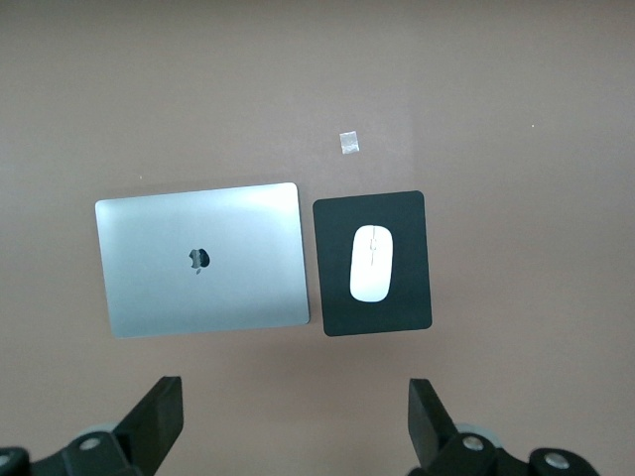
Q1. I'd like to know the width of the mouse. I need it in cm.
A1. 5.9 cm

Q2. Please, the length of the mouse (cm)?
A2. 11.2 cm

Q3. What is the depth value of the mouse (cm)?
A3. 55.2 cm

